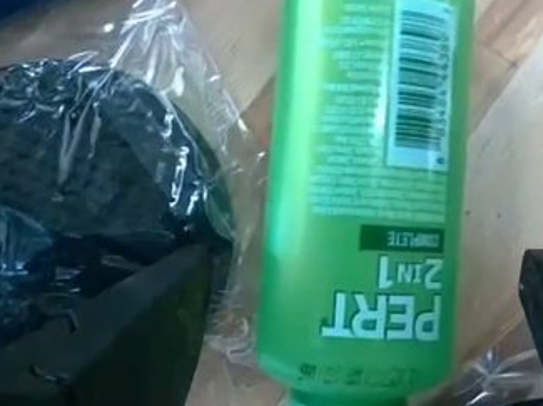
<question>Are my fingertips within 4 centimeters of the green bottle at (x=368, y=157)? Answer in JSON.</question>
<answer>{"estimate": true}</answer>
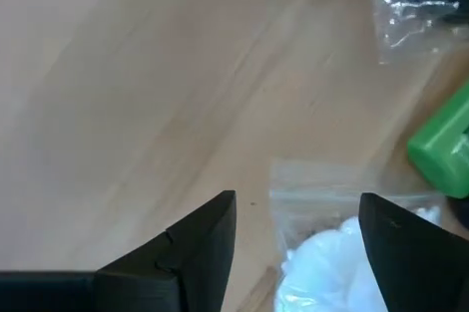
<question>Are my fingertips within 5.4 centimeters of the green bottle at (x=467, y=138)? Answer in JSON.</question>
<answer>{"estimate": false}</answer>
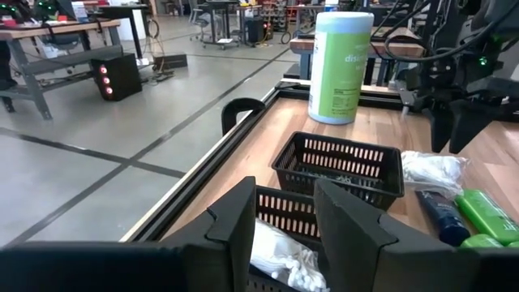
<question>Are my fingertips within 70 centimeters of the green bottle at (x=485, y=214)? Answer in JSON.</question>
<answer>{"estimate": true}</answer>
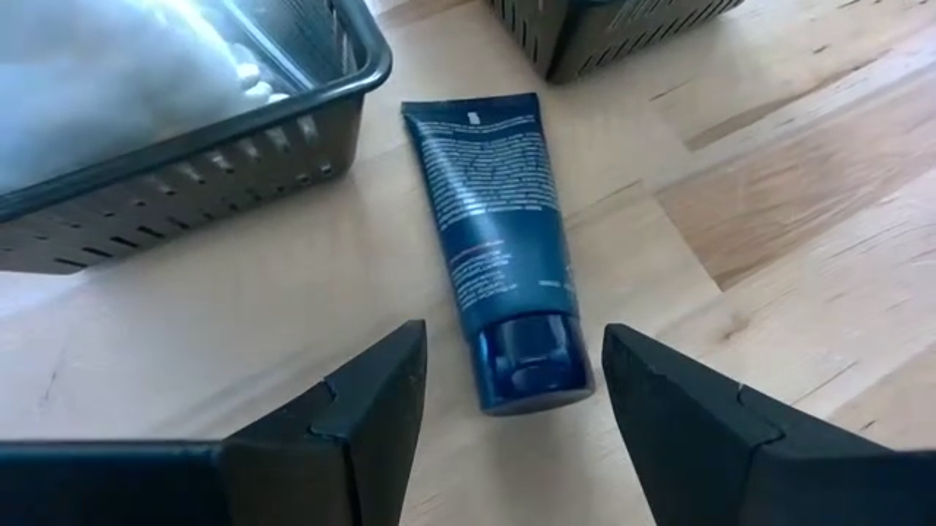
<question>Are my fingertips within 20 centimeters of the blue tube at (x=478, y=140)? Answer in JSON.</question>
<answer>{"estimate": true}</answer>
